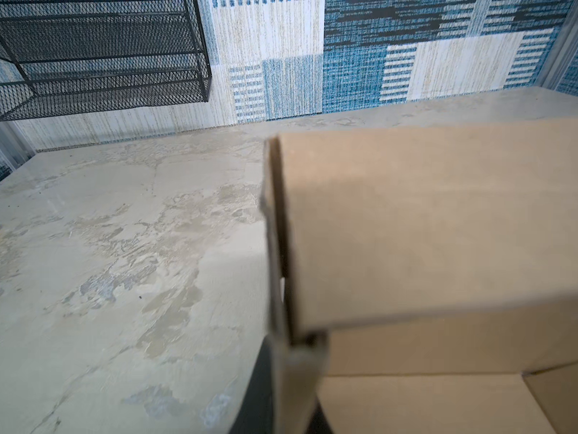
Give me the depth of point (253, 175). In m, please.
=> Around 0.350 meters.
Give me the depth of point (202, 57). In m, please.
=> Around 0.424 meters.
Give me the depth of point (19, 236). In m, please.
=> Around 0.276 meters.
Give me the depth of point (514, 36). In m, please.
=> Around 0.541 meters.
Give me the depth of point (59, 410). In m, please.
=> Around 0.152 meters.
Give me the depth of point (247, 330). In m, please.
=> Around 0.185 meters.
